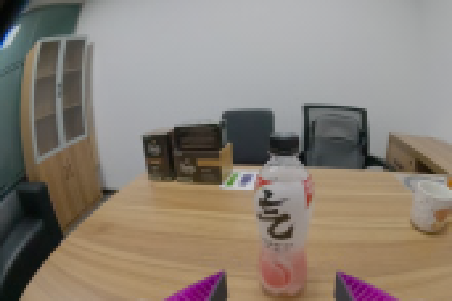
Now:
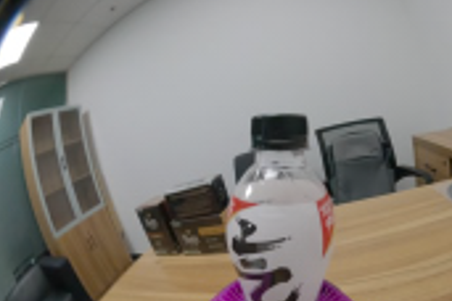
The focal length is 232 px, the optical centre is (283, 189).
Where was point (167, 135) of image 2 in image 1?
[164, 79]
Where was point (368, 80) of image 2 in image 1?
[364, 74]
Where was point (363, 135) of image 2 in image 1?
[345, 120]
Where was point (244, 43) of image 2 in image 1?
[260, 11]
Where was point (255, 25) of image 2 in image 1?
out of view
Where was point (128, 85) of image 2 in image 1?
[139, 25]
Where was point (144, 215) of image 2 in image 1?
[149, 141]
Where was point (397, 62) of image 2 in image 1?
[396, 65]
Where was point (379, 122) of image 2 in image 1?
[362, 113]
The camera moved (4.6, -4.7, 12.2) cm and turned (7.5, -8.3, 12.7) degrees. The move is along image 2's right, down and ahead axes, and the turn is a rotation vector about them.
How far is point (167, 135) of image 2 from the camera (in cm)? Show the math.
Same point in image 1: (164, 79)
Lens distortion: too large to triangulate
Estimated depth ≈ 170.2 cm
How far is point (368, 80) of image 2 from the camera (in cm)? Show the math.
Same point in image 1: (364, 74)
Lens distortion: too large to triangulate
Estimated depth ≈ 143.9 cm
